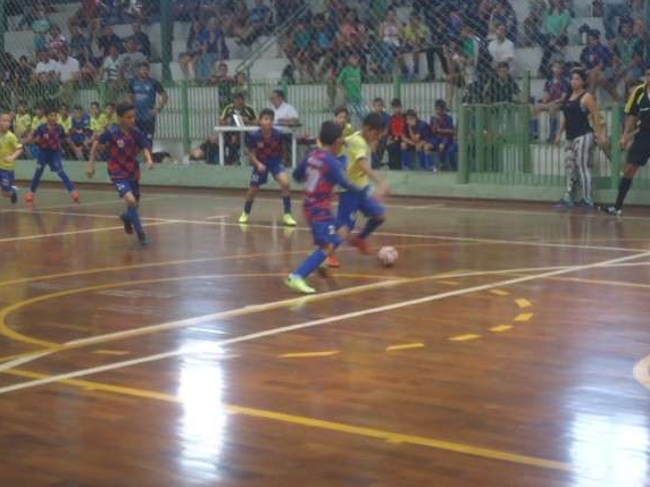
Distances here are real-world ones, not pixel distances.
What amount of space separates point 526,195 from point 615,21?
3564 mm

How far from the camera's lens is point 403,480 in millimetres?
5848

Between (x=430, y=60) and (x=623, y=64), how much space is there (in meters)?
3.76

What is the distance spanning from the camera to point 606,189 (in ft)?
66.4

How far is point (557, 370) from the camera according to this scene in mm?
8211

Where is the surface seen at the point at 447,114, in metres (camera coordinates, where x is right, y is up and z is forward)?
(2.12, 2.24, 22.45)

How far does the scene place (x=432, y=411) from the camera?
7.15 metres

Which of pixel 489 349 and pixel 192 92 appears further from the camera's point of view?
pixel 192 92

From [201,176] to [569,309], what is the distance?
16.1 metres

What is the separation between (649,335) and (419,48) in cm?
1501

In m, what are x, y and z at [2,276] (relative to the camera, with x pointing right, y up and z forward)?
(-3.24, -0.33, 13.02)

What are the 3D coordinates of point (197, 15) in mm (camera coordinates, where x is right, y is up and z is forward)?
(-2949, 5270, 29881)

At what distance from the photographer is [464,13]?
76.9ft

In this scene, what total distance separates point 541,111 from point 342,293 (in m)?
10.3

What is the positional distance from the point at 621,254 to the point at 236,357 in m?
6.67

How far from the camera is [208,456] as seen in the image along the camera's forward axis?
6281mm

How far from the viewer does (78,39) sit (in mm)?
31022

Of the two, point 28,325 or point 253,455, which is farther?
point 28,325

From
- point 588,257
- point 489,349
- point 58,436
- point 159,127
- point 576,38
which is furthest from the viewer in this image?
point 159,127

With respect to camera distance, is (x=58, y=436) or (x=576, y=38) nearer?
(x=58, y=436)

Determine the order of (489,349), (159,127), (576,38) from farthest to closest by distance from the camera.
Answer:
(159,127) → (576,38) → (489,349)

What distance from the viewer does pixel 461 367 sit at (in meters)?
8.33

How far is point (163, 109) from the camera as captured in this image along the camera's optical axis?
26961 mm
